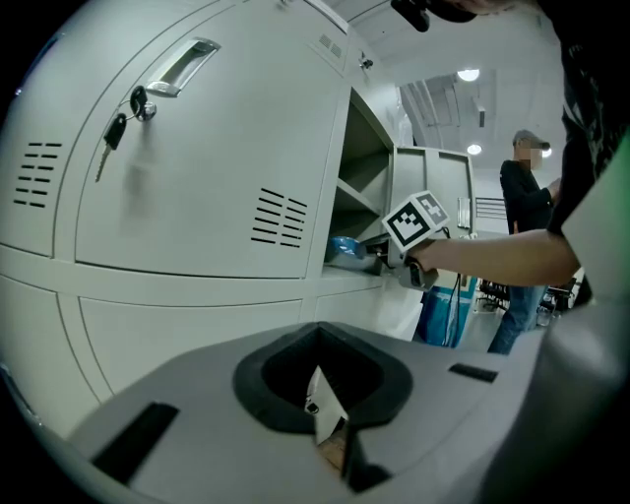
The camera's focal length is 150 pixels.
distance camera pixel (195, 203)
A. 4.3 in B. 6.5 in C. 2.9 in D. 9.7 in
A
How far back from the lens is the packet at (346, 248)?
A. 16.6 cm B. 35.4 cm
B
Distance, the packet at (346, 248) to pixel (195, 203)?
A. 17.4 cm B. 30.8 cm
B
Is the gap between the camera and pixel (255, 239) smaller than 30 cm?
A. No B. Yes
B
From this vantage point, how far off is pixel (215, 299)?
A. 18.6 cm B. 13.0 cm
B
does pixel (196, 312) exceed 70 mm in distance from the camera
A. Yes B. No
A
